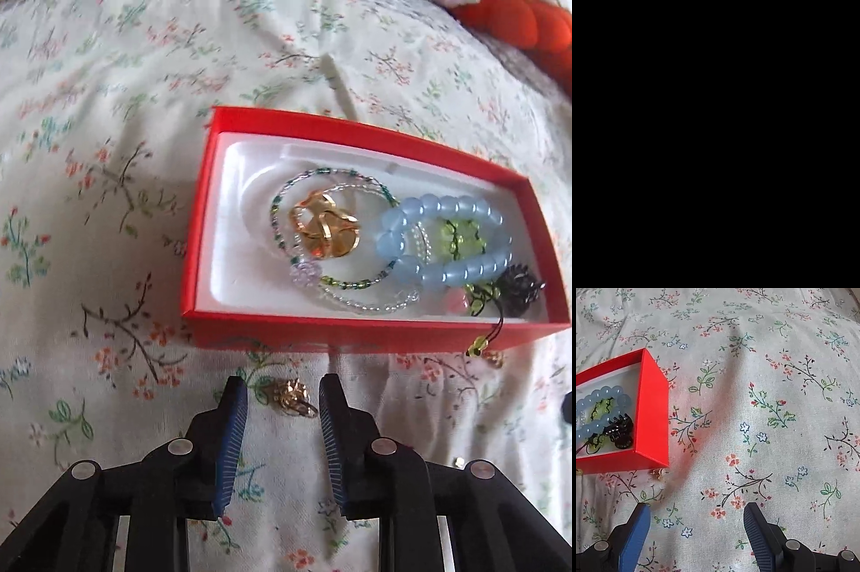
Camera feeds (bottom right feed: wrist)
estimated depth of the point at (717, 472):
0.160 m.
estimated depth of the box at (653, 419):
0.150 m.
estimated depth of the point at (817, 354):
0.200 m.
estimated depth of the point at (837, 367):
0.192 m.
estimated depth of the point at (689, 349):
0.219 m.
